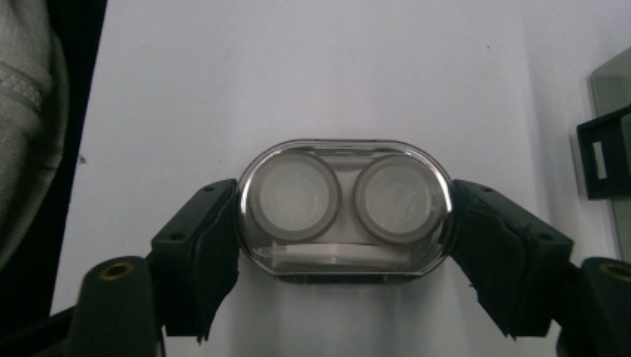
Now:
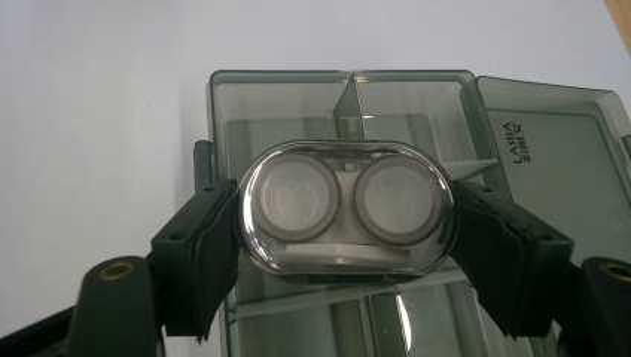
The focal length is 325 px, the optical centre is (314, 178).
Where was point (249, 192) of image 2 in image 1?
moved
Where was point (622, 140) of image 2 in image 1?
out of view
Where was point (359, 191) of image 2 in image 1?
moved
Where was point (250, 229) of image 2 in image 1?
moved
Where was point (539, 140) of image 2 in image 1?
out of view
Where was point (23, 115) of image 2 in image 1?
[343, 53]
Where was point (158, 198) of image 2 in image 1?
[511, 176]
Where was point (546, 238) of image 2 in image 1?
on the gripper
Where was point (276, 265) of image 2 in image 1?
moved
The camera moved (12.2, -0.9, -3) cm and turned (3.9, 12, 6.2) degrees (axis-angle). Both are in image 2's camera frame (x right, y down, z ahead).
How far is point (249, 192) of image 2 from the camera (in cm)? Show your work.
In image 1: it moved, so can't triangulate
Estimated depth ≈ 8.0 cm
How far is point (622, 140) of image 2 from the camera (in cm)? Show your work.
In image 1: out of view, so can't triangulate
Estimated depth ≈ 21.8 cm
